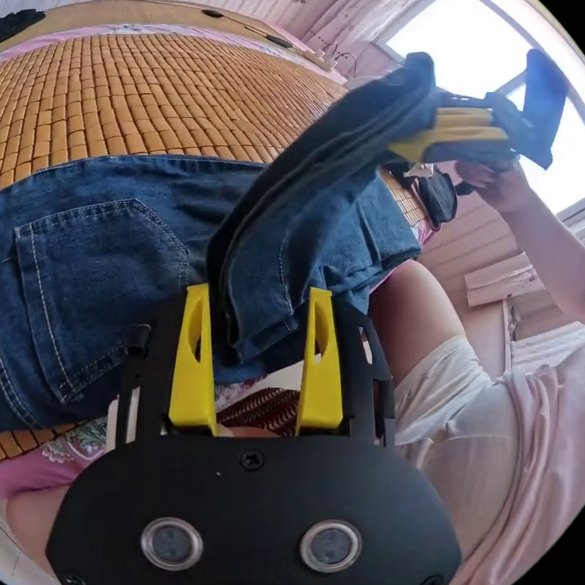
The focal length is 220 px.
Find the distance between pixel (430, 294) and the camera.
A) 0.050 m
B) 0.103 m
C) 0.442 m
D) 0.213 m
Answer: C
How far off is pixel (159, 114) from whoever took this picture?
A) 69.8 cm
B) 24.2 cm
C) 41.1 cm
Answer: B
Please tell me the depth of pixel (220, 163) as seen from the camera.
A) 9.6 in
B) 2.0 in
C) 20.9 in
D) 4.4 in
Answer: A
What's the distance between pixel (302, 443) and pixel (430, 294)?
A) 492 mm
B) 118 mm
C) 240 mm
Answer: A
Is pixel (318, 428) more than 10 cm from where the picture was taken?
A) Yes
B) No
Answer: B
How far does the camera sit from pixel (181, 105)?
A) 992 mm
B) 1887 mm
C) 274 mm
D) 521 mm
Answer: C
